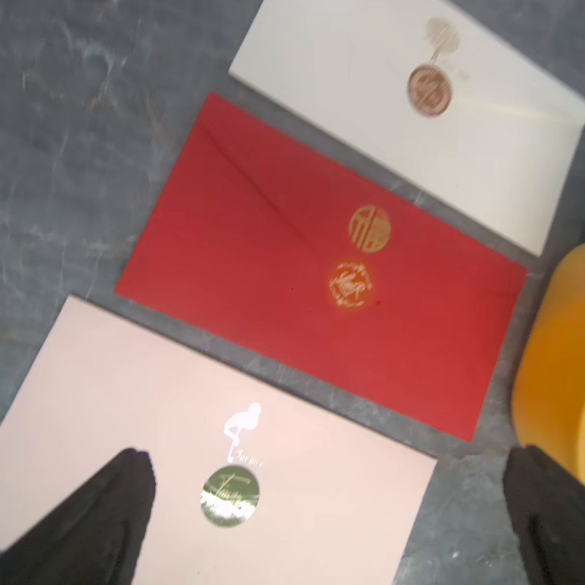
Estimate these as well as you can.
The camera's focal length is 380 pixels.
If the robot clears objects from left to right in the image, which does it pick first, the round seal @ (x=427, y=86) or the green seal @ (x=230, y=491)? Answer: the green seal
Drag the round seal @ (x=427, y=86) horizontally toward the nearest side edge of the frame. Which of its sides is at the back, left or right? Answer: left
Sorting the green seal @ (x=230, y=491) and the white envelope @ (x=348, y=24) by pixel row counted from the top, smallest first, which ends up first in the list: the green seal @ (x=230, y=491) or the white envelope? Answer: the white envelope
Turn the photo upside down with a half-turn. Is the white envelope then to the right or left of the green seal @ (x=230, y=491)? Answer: left
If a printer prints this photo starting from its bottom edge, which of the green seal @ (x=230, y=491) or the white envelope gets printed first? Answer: the green seal
